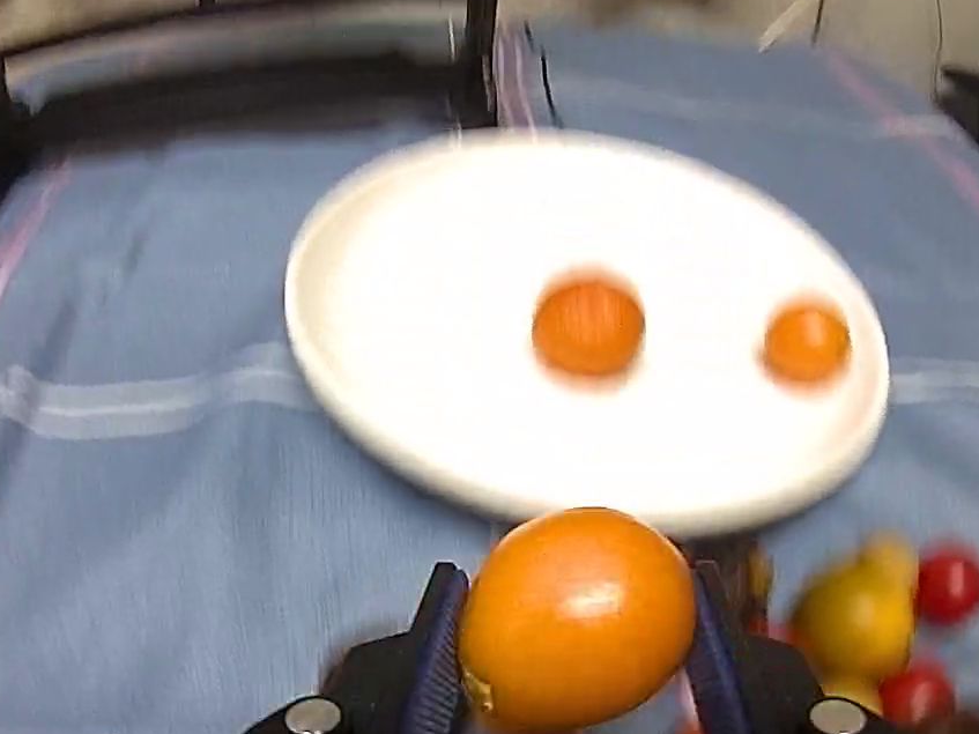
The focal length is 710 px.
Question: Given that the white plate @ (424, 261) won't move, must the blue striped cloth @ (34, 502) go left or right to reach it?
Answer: right

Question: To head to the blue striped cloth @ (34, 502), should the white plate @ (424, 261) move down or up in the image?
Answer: down

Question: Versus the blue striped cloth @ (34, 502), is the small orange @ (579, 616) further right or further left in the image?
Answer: right

